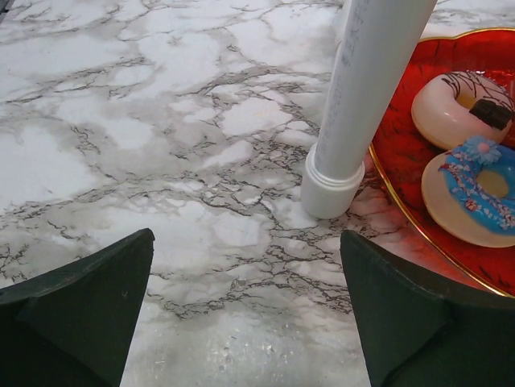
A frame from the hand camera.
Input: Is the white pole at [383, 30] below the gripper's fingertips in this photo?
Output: No.
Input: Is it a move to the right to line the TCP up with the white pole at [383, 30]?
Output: Yes.
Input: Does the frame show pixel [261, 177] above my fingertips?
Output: Yes.
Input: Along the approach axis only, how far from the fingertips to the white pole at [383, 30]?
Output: 2.1 cm.
